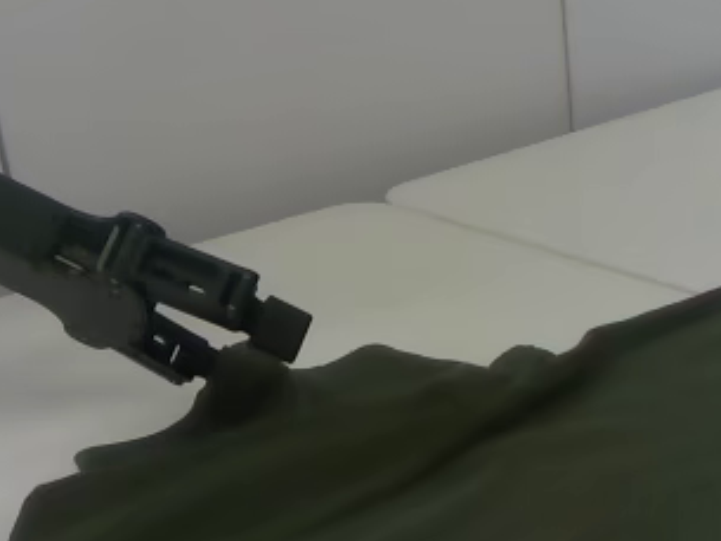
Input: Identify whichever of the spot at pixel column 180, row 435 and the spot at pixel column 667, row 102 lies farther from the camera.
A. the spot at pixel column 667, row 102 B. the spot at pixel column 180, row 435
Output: A. the spot at pixel column 667, row 102
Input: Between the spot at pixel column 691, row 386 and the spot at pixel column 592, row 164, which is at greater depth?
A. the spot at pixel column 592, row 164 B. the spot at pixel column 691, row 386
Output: A. the spot at pixel column 592, row 164
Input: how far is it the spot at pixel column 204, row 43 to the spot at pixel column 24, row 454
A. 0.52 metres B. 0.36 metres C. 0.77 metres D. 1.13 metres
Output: B. 0.36 metres
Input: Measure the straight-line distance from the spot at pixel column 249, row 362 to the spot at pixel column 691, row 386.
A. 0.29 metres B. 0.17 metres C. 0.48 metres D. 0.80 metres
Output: B. 0.17 metres
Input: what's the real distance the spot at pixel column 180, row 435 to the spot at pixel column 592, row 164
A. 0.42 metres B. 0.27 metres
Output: A. 0.42 metres
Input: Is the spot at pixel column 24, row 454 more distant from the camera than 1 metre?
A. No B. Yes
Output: A. No
